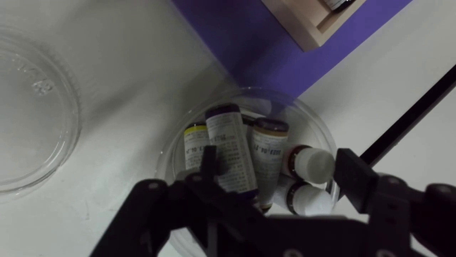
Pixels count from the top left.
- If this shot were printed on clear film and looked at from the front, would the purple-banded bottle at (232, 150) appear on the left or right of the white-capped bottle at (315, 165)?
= left
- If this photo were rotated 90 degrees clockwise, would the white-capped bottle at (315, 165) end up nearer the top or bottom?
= bottom
